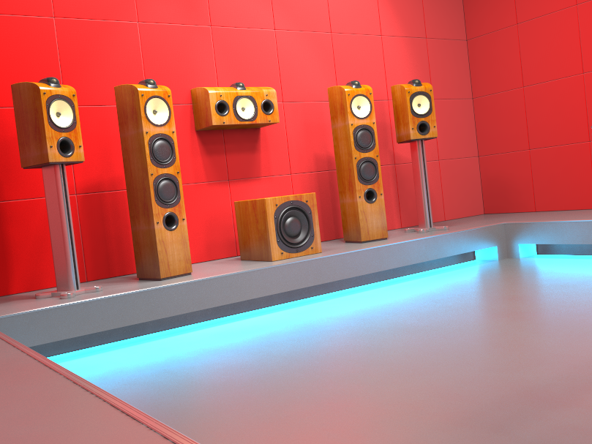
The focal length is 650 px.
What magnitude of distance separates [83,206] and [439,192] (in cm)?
294

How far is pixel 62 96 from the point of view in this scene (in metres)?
3.06

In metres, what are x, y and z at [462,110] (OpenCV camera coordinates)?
(1.41, -0.95, 5.56)

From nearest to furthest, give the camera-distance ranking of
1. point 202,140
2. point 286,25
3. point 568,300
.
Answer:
point 568,300 < point 202,140 < point 286,25

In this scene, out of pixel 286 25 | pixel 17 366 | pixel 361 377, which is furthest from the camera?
pixel 286 25

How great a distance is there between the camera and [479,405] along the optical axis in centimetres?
177

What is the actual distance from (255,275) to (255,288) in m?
0.07

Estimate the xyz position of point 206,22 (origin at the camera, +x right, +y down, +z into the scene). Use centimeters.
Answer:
(-57, -128, 414)

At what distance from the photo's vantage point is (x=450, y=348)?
2.38 metres

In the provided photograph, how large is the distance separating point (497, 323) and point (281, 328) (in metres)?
0.96

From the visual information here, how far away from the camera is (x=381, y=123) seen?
197 inches

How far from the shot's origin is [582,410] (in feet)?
5.45

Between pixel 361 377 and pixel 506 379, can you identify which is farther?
pixel 361 377

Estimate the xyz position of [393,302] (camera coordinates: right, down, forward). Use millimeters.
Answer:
(504, 417, 3391)

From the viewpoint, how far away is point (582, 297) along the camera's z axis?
9.93 feet

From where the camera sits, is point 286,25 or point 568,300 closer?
point 568,300

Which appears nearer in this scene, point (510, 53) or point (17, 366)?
point (17, 366)

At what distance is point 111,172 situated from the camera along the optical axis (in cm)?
375

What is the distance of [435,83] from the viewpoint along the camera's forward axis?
17.6 feet

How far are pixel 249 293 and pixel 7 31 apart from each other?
192 cm

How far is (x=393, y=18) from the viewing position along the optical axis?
5113mm

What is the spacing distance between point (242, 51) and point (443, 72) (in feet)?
6.41

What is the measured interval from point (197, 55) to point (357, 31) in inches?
54.8
